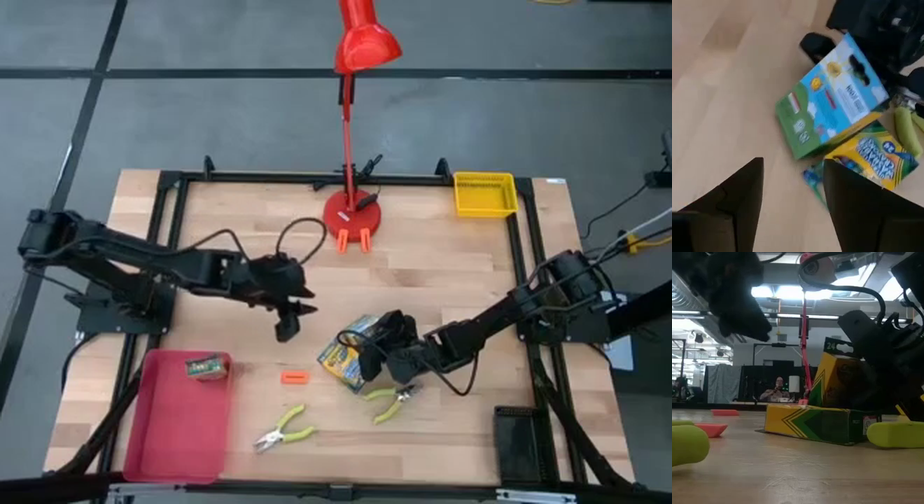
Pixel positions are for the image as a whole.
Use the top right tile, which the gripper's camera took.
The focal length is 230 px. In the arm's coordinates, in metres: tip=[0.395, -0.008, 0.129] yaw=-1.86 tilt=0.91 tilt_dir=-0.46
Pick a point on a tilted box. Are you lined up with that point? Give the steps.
Tilted box: pixel (832, 98)
Where the gripper would land, going straight down: (753, 216)
Offset right in the image ≈ 0.059 m
Offset up in the image ≈ 0.092 m
Image right, in the arm's axes = (cos(yaw), sin(yaw)) = (cos(-1.86), sin(-1.86)) = (-0.285, -0.958)
Image up, in the arm's axes = (-sin(yaw), cos(yaw)) = (0.958, -0.285)
Move = offset right * image right + offset up * image up = 0.059 * (-0.285, -0.958) + 0.092 * (0.958, -0.285) = (0.071, -0.083) m
Goal = tip + move = (0.395, -0.008) + (0.071, -0.083) = (0.466, -0.091) m
Length of the move = sqrt(0.071^2 + (-0.083)^2) = 0.109 m
Lined up (within 0.02 m)? 0.109 >= 0.02, so no
